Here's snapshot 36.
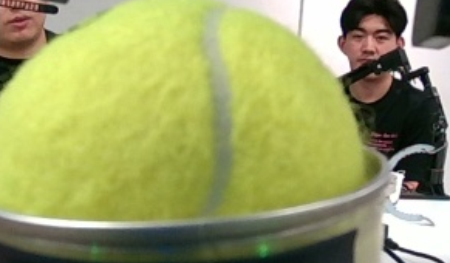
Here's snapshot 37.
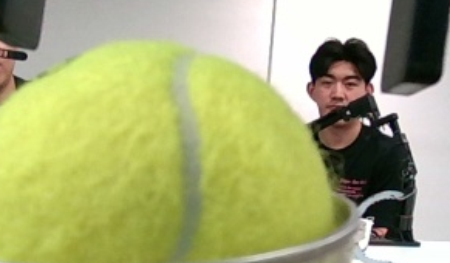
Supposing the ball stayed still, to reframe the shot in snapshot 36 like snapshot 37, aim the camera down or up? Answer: up
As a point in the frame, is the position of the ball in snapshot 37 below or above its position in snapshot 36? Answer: below
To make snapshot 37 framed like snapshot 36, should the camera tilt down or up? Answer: down
